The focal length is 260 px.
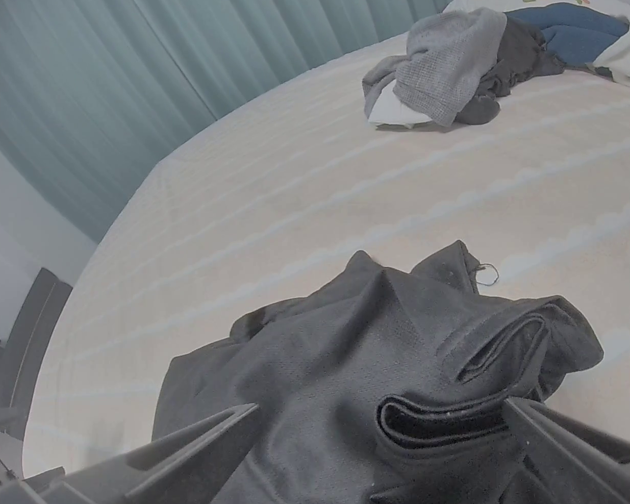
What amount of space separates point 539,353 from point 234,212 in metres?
0.383

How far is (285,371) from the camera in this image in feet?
0.473

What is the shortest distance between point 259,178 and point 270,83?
4.031 feet

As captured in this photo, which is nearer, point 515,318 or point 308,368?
point 515,318

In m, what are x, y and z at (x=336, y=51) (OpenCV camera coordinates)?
(0.063, -1.045, 1.207)

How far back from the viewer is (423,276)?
0.158 meters

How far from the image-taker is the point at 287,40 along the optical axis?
1.173 m

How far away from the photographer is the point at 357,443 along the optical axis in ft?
0.361

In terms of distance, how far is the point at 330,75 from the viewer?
0.748 m

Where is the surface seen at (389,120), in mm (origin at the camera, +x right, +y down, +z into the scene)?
(88, -168, 308)

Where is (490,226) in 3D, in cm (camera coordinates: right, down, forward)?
(13.0, -2.2, 16.9)

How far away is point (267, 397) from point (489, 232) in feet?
0.616

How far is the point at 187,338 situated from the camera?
10.47 inches

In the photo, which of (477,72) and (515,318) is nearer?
(515,318)

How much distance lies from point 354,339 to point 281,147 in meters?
0.417

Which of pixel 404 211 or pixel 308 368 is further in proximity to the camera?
pixel 404 211

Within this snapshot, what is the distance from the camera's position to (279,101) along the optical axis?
0.785 meters

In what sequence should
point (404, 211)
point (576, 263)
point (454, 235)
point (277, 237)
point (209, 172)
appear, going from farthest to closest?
1. point (209, 172)
2. point (277, 237)
3. point (404, 211)
4. point (454, 235)
5. point (576, 263)

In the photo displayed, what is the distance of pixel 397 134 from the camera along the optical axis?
31.3cm

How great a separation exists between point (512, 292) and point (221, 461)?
17.1 centimetres

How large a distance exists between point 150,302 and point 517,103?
56.6 cm

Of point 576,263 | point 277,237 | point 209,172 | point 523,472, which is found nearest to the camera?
point 523,472

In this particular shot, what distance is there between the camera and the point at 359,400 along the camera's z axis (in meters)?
0.119
